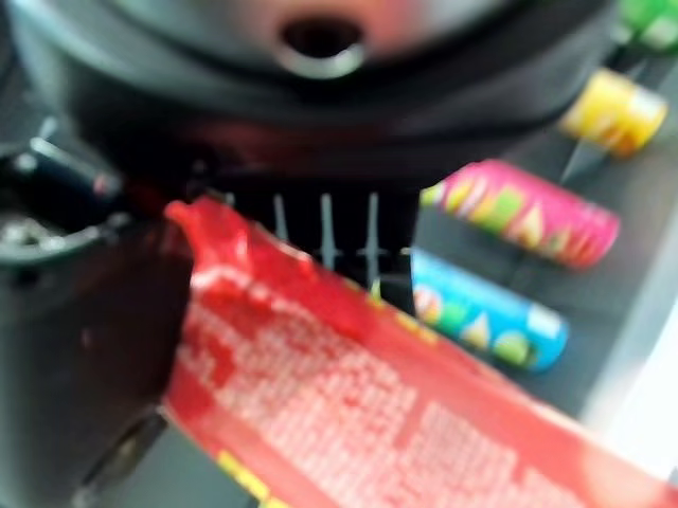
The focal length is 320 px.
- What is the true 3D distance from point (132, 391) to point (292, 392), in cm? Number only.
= 3.7
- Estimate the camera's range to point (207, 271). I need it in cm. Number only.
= 8.4
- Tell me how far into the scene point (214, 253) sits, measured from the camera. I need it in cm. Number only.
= 8.5
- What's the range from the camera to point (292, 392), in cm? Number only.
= 8.4
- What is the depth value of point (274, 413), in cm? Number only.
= 8.3
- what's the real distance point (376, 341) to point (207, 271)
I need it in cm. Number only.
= 4.9
